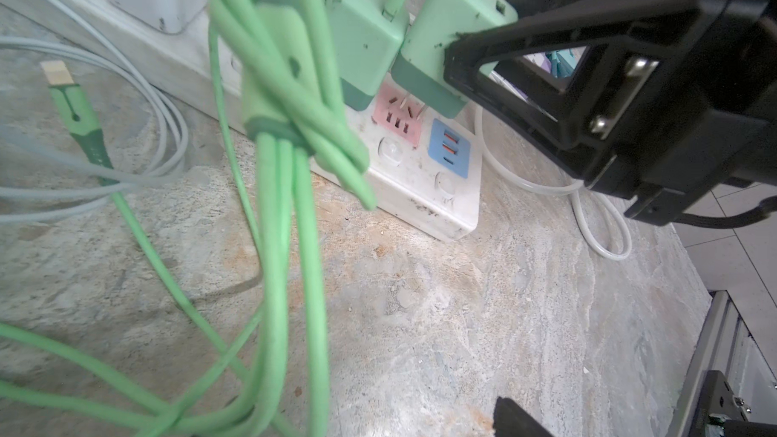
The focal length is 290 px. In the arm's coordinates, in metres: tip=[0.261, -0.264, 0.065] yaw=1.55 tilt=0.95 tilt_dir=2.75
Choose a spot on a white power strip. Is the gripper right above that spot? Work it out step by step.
White power strip: at (423, 193)
Spot straight below the gripper: (317, 397)
Gap right in the picture ≈ 0.050 m
Gap up in the picture ≈ 0.105 m
Picture right, in the arm's axes = (cos(yaw), sin(yaw)) = (cos(1.55), sin(1.55)) = (0.021, 1.000)
Picture up, in the arm's axes = (-sin(yaw), cos(yaw)) = (-1.000, 0.021)
Move = gap right × picture right + gap up × picture up = 0.050 × (0.021, 1.000) + 0.105 × (-1.000, 0.021) = (-0.104, 0.052) m
Target = tip + move = (0.261, -0.264) + (-0.104, 0.052) = (0.157, -0.212) m
Length of the move = √((-0.104)² + 0.052²) = 0.116 m
Lined up (within 0.02 m)? 0.116 ≥ 0.02, so no
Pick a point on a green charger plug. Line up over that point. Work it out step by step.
Green charger plug: at (463, 7)
Spot straight below the gripper: (317, 397)
Gap right in the picture ≈ 0.018 m
Gap up in the picture ≈ 0.137 m
Picture right, in the arm's axes = (cos(yaw), sin(yaw)) = (cos(1.55), sin(1.55)) = (0.021, 1.000)
Picture up, in the arm's axes = (-sin(yaw), cos(yaw)) = (-1.000, 0.021)
Move = gap right × picture right + gap up × picture up = 0.018 × (0.021, 1.000) + 0.137 × (-1.000, 0.021) = (-0.137, 0.021) m
Target = tip + move = (0.261, -0.264) + (-0.137, 0.021) = (0.124, -0.243) m
Length of the move = √((-0.137)² + 0.021²) = 0.139 m
Lined up to begin with (within 0.02 m)? 0.139 ≥ 0.02, so no
